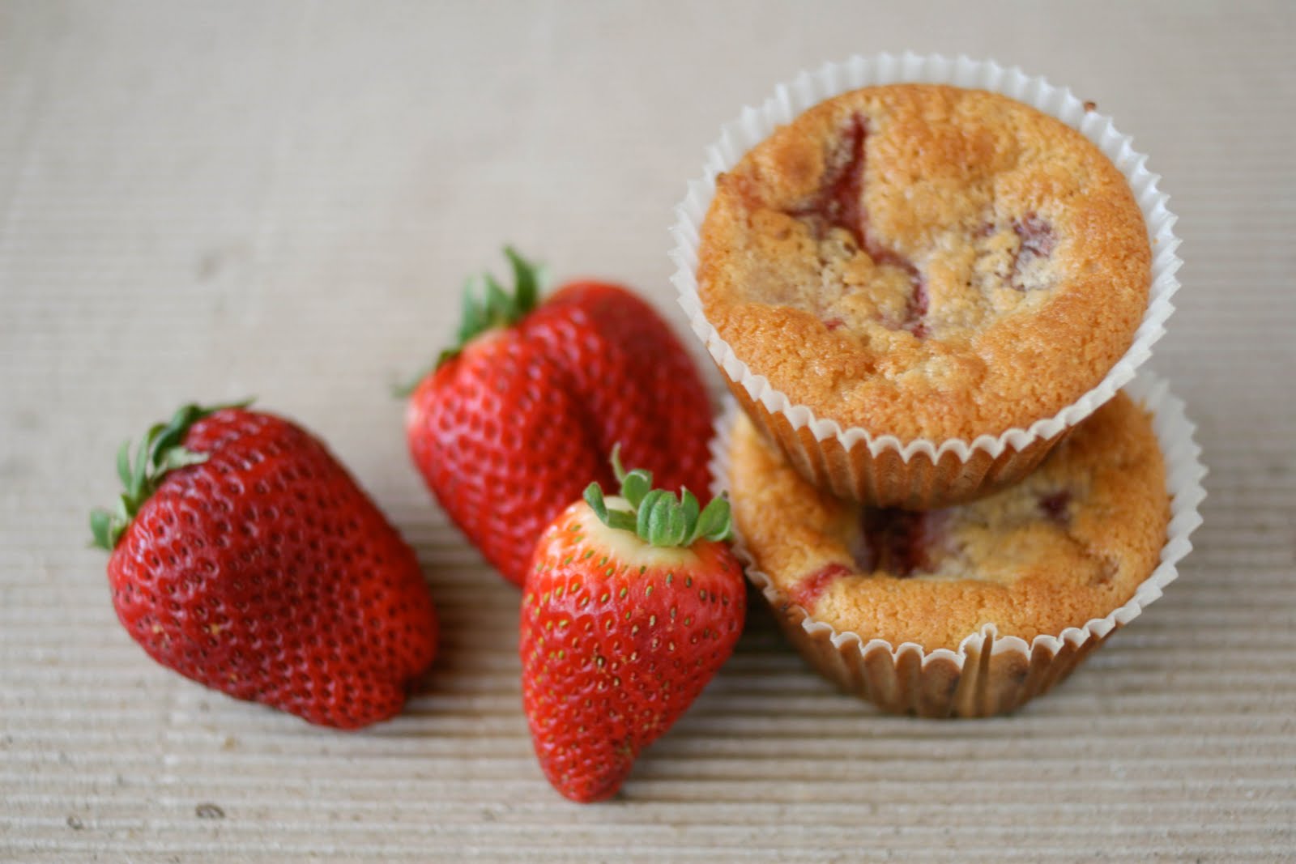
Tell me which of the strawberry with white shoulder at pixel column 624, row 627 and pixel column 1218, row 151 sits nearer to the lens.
the strawberry with white shoulder at pixel column 624, row 627
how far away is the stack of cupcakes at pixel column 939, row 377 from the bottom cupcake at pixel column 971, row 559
3.3 cm
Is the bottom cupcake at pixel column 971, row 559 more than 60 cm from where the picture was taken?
no
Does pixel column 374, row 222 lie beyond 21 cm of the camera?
yes
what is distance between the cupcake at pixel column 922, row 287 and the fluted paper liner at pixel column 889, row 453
2.7 cm
